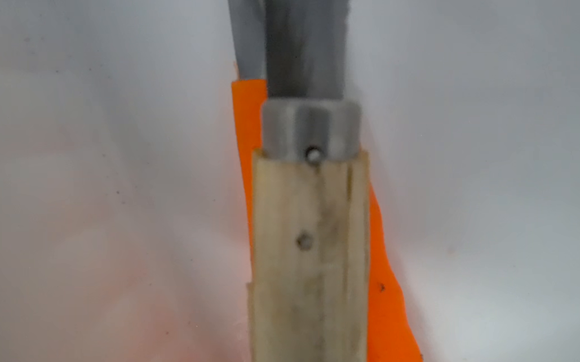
distance camera to the surface at (145, 21): 123 millimeters
farthest of the small sickle @ (307, 299) and the surface at (499, 303): the surface at (499, 303)
the surface at (463, 271) camera distance: 141 millimeters
the small sickle @ (307, 299) to the surface at (464, 277) dist: 105 millimeters
distance from camera to the surface at (503, 166): 137 millimeters
